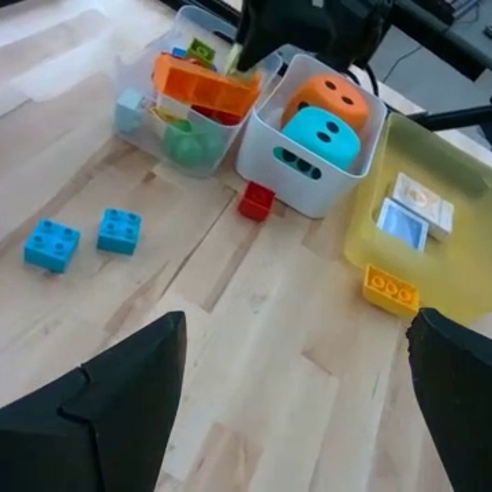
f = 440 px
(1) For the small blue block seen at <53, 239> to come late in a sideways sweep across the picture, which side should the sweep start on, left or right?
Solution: right
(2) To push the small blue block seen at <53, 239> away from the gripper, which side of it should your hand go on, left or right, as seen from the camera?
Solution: right
